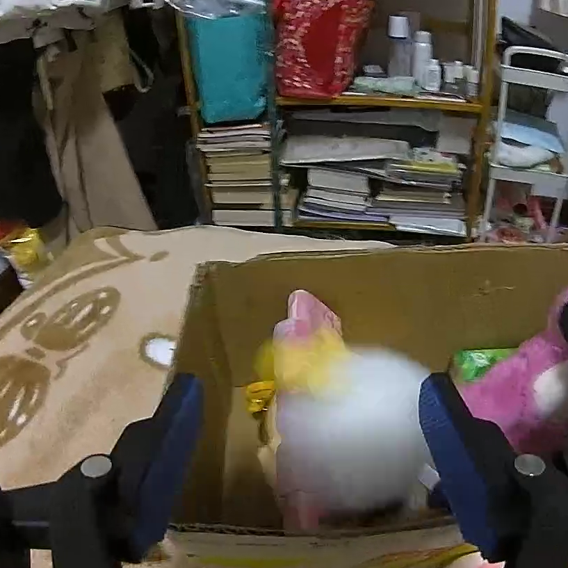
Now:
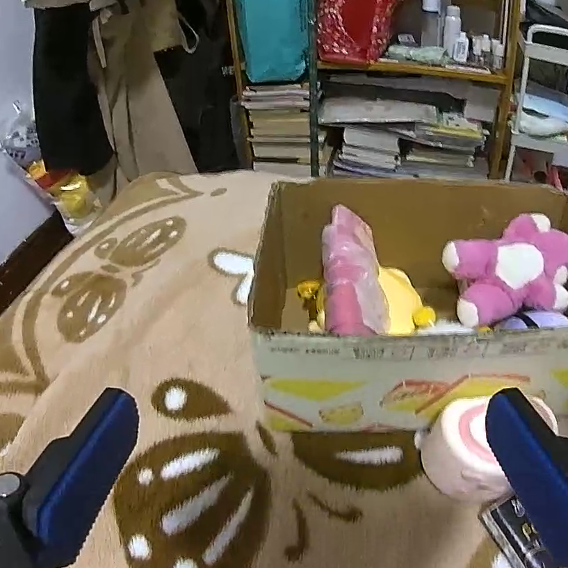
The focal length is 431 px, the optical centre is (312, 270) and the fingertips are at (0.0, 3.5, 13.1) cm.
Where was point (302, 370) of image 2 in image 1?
[242, 554]
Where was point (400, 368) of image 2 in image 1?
[376, 545]
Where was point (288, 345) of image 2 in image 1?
[215, 540]
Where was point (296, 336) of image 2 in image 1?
[224, 530]
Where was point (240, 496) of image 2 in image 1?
out of view
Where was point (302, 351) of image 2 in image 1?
[236, 544]
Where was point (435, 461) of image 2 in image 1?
out of view
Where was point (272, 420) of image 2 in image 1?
out of view
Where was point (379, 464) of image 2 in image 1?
out of view
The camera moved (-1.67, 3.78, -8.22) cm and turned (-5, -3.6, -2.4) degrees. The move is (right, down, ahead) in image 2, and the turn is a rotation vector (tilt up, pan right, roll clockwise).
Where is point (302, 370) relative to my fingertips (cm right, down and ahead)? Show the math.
In image 1: (242, 554)
Lens distortion: too large to triangulate
Estimated depth: about 22.0 cm
Right of the camera = (x - centre x) * depth / focal length = (302 - 312) * 22.0 / 431 = -0.5 cm
Down from the camera = (y - centre y) * depth / focal length = (370 - 270) * 22.0 / 431 = 5.1 cm
Offset = (right, down, depth) - fingertips = (-0.5, 5.1, 22.0) - (0.0, 3.5, 13.1) = (-0.5, 1.6, 8.9) cm
Is that point where the fingertips would close? no
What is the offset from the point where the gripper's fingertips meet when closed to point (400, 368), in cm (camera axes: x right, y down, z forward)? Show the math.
In image 1: (376, 545)
Lens distortion: too large to triangulate
Estimated depth: about 21.8 cm
Right of the camera: about 4.6 cm
Down from the camera: about 5.1 cm
Offset = (right, down, depth) - fingertips = (4.6, 5.1, 21.8) - (0.0, 3.5, 13.1) = (4.6, 1.6, 8.7) cm
Is that point where the fingertips would close? no
